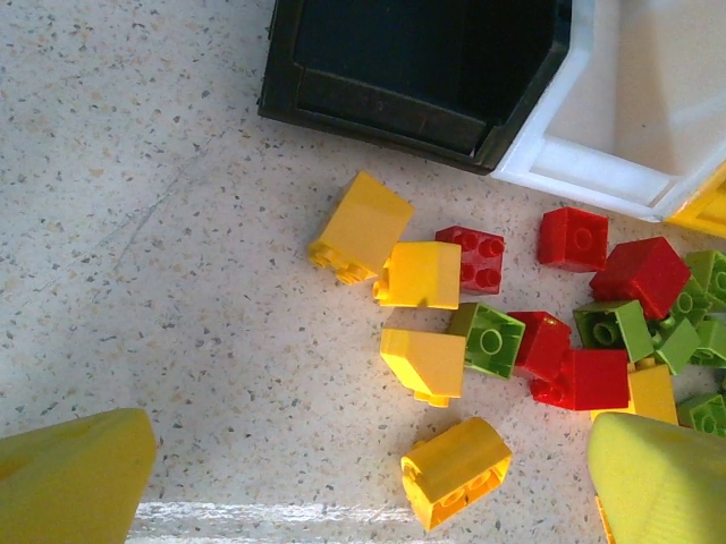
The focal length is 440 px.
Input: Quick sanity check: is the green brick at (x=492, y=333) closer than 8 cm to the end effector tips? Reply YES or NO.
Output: NO
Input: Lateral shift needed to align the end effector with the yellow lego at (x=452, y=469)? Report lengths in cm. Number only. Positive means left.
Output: -3.8
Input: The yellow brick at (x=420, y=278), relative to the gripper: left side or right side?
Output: right
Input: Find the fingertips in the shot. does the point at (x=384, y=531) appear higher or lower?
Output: lower
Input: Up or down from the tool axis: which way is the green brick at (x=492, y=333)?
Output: down
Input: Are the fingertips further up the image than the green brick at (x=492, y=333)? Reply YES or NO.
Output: NO
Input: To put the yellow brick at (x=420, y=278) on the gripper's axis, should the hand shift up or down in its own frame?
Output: down
